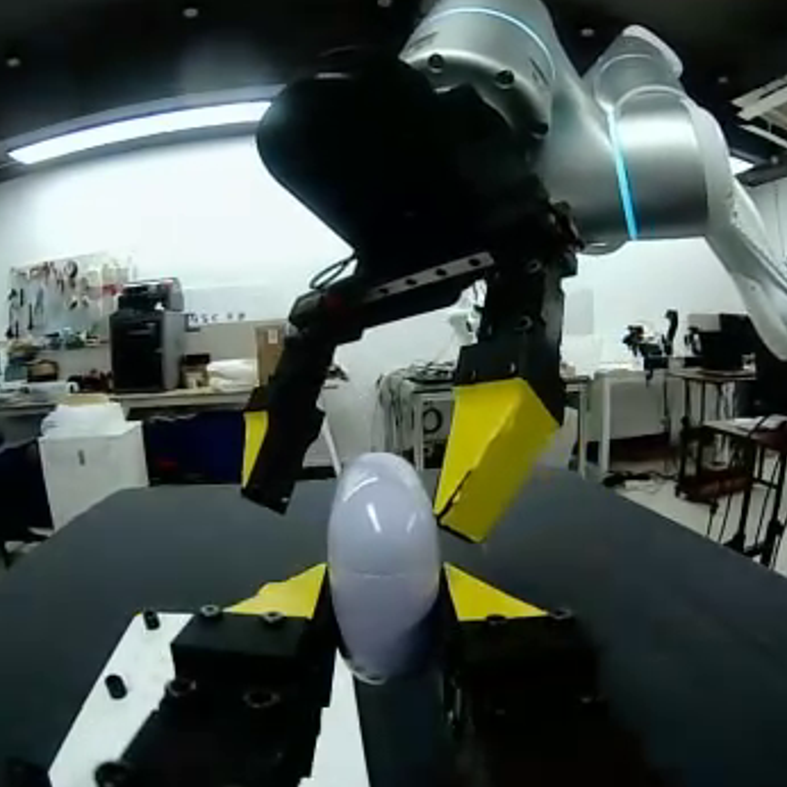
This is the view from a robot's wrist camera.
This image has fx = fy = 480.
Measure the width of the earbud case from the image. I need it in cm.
About 2.4 cm, judging by the image.
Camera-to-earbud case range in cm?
Approximately 9.6 cm.
